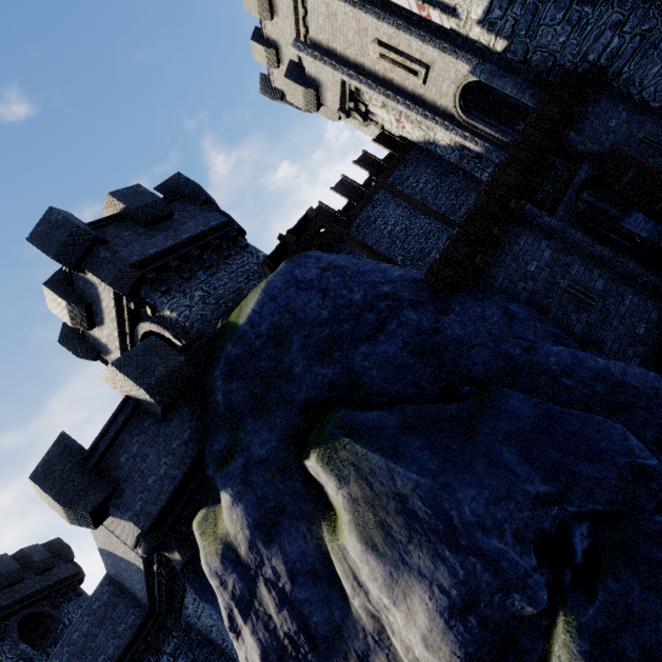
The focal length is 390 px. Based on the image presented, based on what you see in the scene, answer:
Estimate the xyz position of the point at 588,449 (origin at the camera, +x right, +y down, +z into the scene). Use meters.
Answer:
(3.95, 1.80, 5.81)

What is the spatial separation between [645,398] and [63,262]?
620 inches

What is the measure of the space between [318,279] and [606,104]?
10.7 metres

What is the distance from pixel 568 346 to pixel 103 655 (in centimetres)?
2241

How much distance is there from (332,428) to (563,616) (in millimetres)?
3974

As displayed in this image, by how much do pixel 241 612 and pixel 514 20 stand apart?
17.6 metres

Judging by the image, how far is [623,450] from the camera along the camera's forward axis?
570cm

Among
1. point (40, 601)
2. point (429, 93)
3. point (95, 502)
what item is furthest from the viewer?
point (40, 601)

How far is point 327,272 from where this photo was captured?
34.5 feet

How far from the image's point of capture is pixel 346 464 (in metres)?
6.62

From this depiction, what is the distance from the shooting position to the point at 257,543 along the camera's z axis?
303 inches

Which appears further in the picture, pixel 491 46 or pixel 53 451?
pixel 491 46

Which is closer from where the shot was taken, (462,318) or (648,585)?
(648,585)

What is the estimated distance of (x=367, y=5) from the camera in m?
13.9

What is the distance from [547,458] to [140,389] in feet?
30.2

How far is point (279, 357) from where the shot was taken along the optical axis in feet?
31.8

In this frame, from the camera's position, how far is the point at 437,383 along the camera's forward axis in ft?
25.7

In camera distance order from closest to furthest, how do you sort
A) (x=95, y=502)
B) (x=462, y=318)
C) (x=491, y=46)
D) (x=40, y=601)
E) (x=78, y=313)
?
1. (x=462, y=318)
2. (x=95, y=502)
3. (x=491, y=46)
4. (x=78, y=313)
5. (x=40, y=601)

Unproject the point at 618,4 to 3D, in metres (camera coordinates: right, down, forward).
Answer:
(8.39, -9.52, 10.44)

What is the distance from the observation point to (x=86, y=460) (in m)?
10.8

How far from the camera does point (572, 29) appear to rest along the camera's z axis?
11.1m

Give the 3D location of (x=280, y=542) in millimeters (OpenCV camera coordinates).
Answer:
(-916, 3918, 7466)
